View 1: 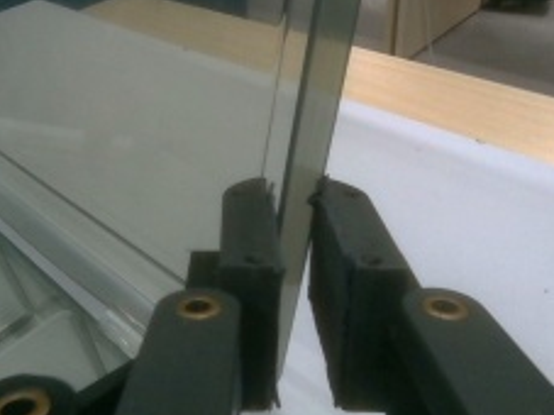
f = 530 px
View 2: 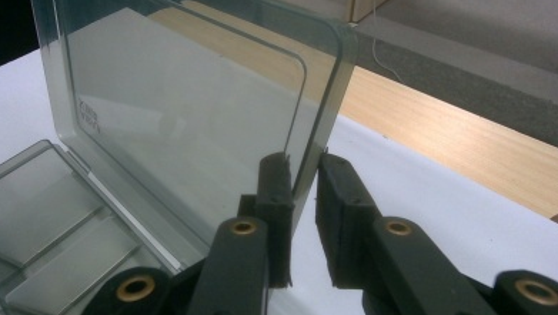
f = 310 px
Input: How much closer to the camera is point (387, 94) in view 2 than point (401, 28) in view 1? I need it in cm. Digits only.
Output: 131.5
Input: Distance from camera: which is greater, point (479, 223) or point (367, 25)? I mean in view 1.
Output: point (367, 25)
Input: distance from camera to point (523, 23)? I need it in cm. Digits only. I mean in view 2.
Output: 154.9
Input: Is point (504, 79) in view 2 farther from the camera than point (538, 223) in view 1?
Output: yes
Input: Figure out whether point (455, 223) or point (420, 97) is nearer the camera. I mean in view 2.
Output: point (455, 223)
